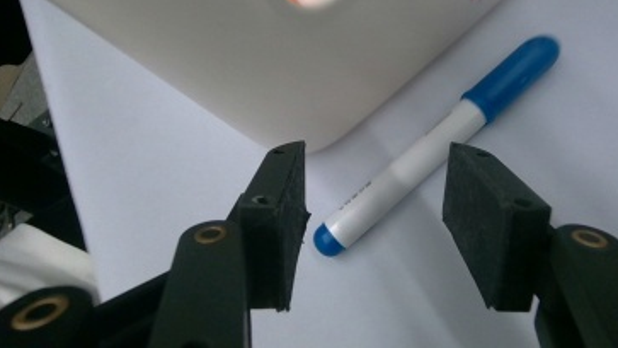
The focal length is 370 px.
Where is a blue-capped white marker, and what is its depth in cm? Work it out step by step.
Location: (431, 157)
Endpoints: (318, 248), (553, 41)
Apparent size = √((553 - 318)² + (248 - 41)²) = 313 px
True size ≈ 13.5 cm
Depth = focal length · true size / apparent size = 370 · 13.5 / 313 = 16.0 cm
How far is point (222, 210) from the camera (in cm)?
18.9
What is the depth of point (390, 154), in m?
0.175
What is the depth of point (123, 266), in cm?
19.4
